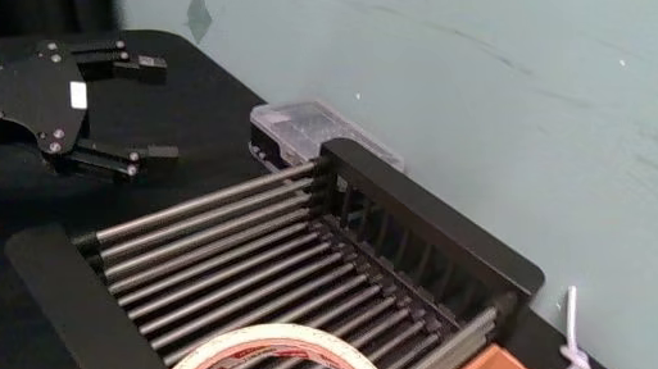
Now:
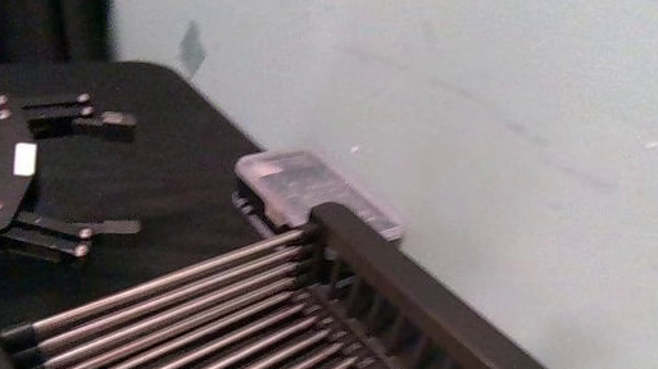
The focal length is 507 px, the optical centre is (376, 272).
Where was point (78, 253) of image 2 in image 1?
[130, 172]
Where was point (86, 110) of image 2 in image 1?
[124, 55]
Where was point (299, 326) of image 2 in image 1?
[317, 249]
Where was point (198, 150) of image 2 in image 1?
[211, 107]
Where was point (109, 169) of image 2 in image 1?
[133, 125]
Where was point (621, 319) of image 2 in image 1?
[602, 226]
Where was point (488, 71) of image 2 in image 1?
[477, 8]
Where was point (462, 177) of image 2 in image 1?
[457, 111]
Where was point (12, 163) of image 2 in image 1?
[69, 98]
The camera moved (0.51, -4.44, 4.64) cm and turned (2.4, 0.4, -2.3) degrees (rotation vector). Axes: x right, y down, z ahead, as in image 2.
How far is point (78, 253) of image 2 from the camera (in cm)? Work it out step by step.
Match in image 1: (130, 172)
Lens distortion: small
Without the rotation = (130, 172) rotated by (-2.4, -0.4, 2.3) degrees = (131, 184)
Shift in y = 184 - 253 = -69 px
Pixels from centre = 184 - 272 = -88 px
Depth = (focal length · move down - pixels from centre · move ahead) / shift = (507 · (-4.44) - (-88) · 4.64) / (-69) = (-2251.08 - (-408.32)) / (-69) = -1842.76 / (-69) = 26.7 cm
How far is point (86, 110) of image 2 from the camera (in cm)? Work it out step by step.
Match in image 1: (124, 55)
Lens distortion: small
Without the rotation = (124, 55) rotated by (-2.4, -0.4, 2.3) degrees = (132, 69)
Shift in x = 132 - 86 = 46 px
Pixels from centre = 132 - 376 = -244 px
Depth = (focal length · move right - pixels from centre · move ahead) / shift = (507 · 0.51 - (-244) · 4.64) / 46 = (258.57 - (-1132.16)) / 46 = 1390.73 / 46 = 30.2 cm
